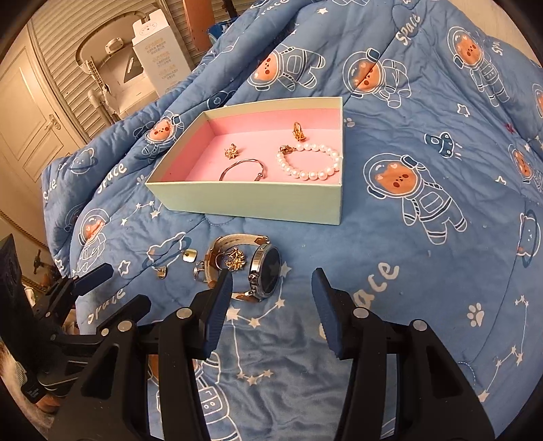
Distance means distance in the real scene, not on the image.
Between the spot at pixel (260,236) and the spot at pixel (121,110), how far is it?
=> 1213mm
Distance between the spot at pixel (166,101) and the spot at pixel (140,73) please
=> 436mm
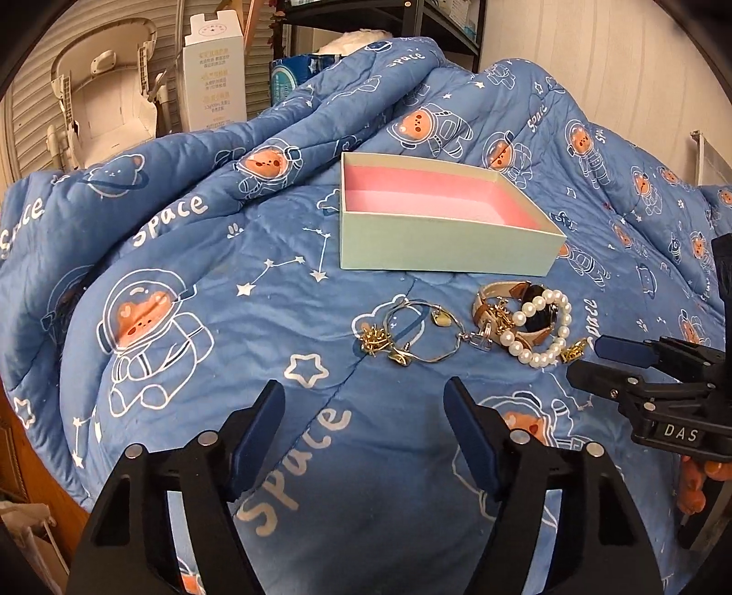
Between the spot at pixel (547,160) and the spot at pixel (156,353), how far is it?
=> 557mm
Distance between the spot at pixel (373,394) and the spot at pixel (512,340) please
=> 93mm
